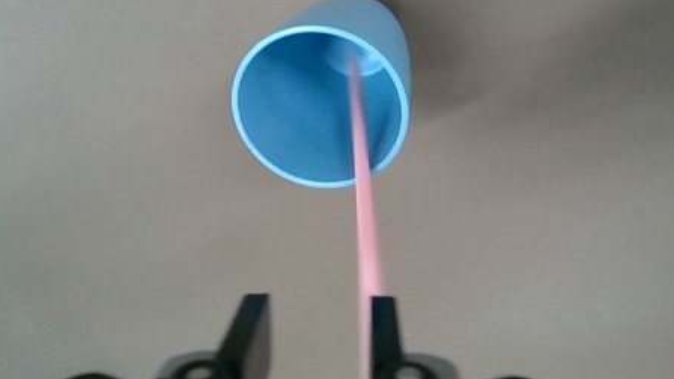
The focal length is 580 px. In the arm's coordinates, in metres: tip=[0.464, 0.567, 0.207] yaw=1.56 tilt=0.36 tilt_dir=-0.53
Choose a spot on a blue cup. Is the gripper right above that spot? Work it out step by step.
Blue cup: at (291, 87)
Spot straight below the gripper: (379, 145)
Error right in the image: about -0.054 m
Error up in the image: about 0.008 m
Image right, in the arm's axes = (cos(yaw), sin(yaw)) = (cos(1.56), sin(1.56)) = (0.011, 1.000)
Image up, in the arm's axes = (-sin(yaw), cos(yaw)) = (-1.000, 0.011)
Move = error right * image right + error up * image up = -0.054 * (0.011, 1.000) + 0.008 * (-1.000, 0.011) = (-0.009, -0.054) m
New position = tip + move = (0.464, 0.567) + (-0.009, -0.054) = (0.455, 0.513) m
Length of the move = sqrt((-0.009)^2 + (-0.054)^2) = 0.055 m
Lined up (within 0.02 m)? 0.055 >= 0.02, so no
